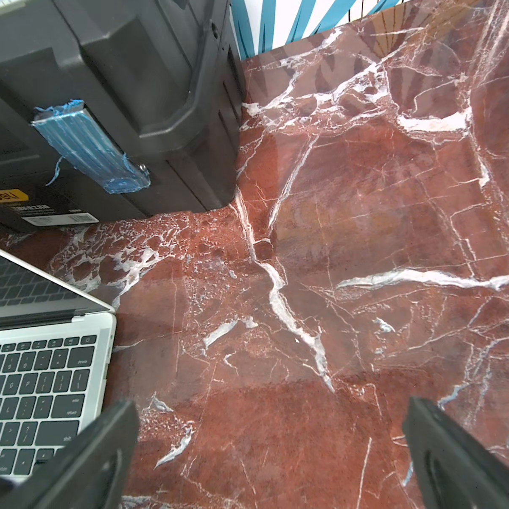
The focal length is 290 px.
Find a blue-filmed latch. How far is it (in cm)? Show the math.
Position in the image: (91, 149)
Opposite edges: (76, 99), (101, 186)
Span in the image = sqrt((101 - 76)^2 + (186 - 99)^2) = 91 px
Physical span: about 6.8 cm
Distance from the camera = focal length * physical span / span in the image = 290 * 6.8 / 91 = 21.7 cm
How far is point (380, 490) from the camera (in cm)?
18.0
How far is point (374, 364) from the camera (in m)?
0.208
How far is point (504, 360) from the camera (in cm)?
19.0
